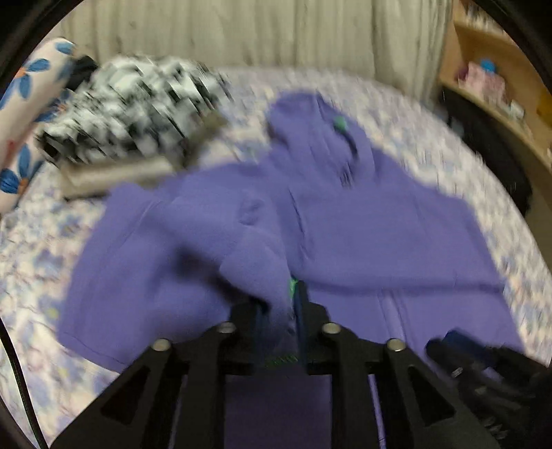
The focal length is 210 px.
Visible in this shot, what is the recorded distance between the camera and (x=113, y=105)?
8.11 inches

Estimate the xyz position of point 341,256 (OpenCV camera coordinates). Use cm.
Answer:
(6.6, 2.1, 20.5)

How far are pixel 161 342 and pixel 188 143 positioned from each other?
0.847ft

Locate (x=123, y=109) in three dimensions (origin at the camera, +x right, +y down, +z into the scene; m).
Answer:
(-0.219, -0.181, 0.209)

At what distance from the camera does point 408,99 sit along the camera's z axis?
2.299 ft

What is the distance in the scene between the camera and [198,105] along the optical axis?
244 millimetres

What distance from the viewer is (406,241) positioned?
0.217m

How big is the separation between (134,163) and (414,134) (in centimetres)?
64.3

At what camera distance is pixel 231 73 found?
66.8 cm

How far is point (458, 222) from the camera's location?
0.243 meters

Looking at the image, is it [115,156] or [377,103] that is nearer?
[115,156]

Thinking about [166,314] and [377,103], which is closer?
[166,314]

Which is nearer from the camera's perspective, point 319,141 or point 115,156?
point 115,156

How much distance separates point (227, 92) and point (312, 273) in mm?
346

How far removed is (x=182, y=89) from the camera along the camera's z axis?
0.233 metres

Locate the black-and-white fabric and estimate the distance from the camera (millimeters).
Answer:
(131, 103), 215 millimeters

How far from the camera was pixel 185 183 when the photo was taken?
23.2 cm

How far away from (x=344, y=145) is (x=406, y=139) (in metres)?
0.257
